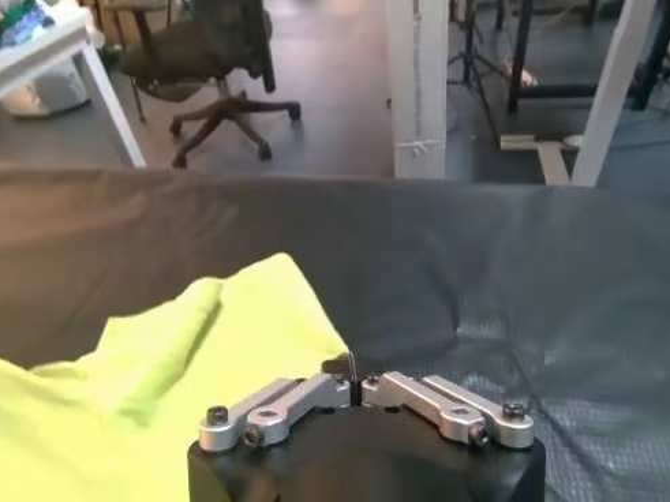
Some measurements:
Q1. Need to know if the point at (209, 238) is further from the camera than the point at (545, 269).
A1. Yep

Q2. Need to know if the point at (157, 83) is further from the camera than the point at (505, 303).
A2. Yep

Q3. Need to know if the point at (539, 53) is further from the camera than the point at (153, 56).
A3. Yep

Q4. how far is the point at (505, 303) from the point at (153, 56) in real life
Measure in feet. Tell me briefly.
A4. approx 5.6 feet

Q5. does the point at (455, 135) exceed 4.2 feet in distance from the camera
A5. Yep

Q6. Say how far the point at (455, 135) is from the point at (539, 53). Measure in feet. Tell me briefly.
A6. Straight line: 3.3 feet.

